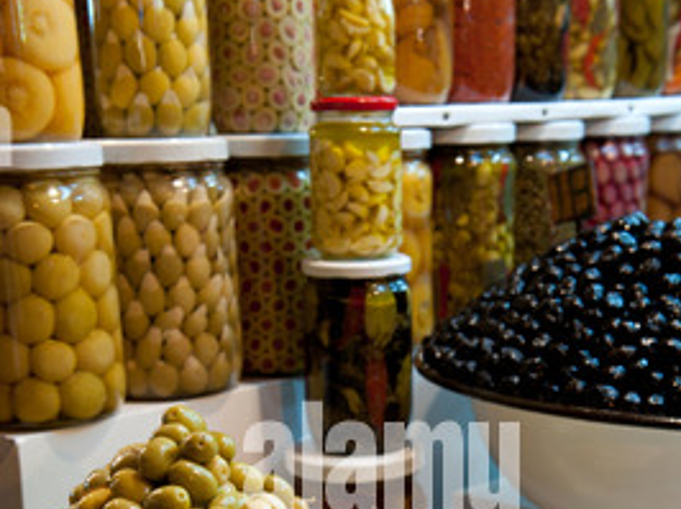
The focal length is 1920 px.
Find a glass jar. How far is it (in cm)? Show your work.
Position in the image: (175, 264)
Edge pixels: (165, 141), (185, 395)
Span in pixels = √((185 − 165)² + (395 − 141)²) = 255 px
True span ≈ 18.3 cm
Depth = focal length × true span / span in pixels = 1920 × 18.3 / 255 = 137.8 cm
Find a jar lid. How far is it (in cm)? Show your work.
Position in the image: (165, 149)
Edge pixels: (103, 154), (226, 147)
Span in pixels = √((226 − 103)² + (154 − 147)²) = 123 px
True span ≈ 8.7 cm
Depth = focal length × true span / span in pixels = 1920 × 8.7 / 123 = 135.8 cm
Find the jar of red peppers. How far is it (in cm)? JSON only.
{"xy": [482, 14], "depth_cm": 158.6}
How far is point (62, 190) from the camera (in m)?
1.285
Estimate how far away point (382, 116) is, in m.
1.404
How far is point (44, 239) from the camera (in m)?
1.276
